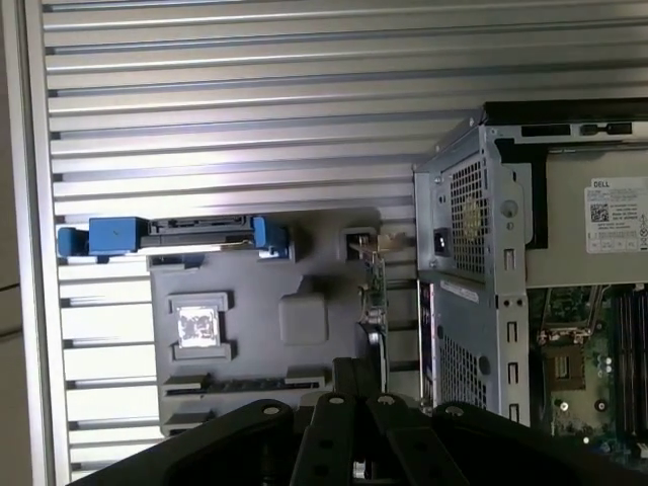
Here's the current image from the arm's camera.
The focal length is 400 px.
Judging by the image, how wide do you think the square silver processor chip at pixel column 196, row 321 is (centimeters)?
Probably around 3.6cm.
